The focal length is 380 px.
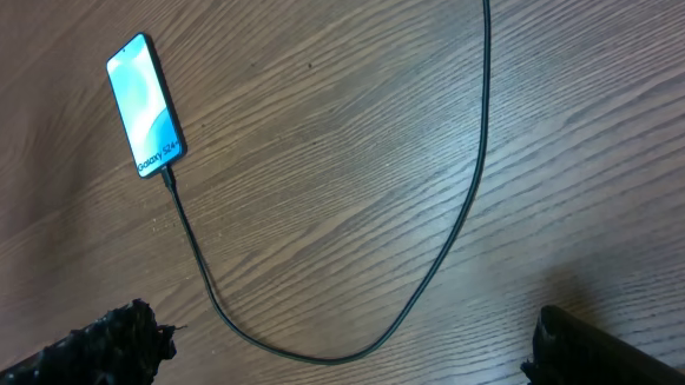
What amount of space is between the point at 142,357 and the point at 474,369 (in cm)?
28.0

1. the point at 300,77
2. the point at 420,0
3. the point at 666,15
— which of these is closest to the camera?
the point at 666,15

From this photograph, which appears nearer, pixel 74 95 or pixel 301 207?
pixel 301 207

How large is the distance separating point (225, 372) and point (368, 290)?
0.633ft

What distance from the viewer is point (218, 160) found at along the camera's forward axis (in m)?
0.407

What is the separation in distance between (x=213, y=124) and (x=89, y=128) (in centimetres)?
21.1

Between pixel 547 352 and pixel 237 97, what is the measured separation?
0.369 m

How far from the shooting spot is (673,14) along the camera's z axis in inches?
9.52

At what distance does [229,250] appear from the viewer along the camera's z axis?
1.322ft

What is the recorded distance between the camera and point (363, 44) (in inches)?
13.16

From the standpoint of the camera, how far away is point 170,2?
432mm

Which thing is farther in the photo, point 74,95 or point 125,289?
point 74,95

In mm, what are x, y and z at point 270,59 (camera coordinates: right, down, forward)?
(-71, -132, 376)

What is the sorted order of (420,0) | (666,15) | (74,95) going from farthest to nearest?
(74,95) → (420,0) → (666,15)

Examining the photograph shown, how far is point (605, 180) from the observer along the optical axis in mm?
261

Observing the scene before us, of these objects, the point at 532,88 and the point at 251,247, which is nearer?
the point at 532,88

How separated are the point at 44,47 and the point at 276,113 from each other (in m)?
0.408

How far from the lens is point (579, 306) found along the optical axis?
10.62 inches

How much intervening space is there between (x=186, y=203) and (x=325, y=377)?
234mm

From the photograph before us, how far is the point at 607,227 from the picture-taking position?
0.856 ft

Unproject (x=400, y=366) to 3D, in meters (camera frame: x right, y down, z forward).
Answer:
(0.049, 0.148, 0.327)

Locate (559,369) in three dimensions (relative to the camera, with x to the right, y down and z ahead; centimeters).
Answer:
(4.8, 3.9, 8.4)

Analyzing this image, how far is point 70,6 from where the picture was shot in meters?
0.509
